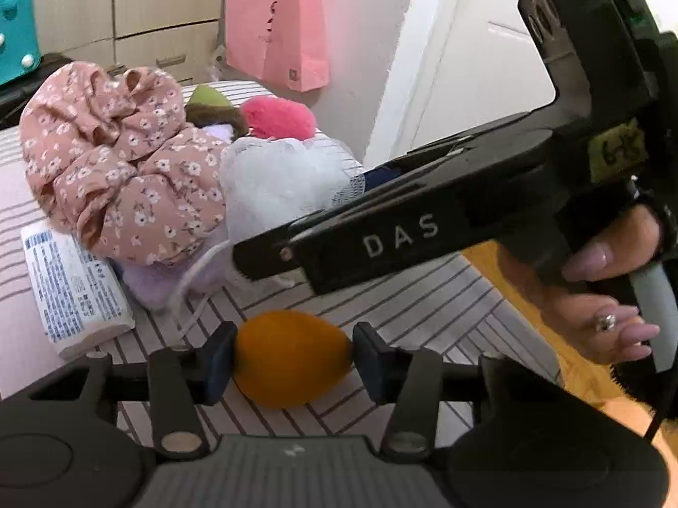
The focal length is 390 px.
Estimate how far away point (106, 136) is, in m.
0.155
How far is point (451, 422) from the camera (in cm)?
15.1
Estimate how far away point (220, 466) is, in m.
0.049
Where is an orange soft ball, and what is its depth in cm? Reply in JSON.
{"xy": [292, 356], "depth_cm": 12.8}
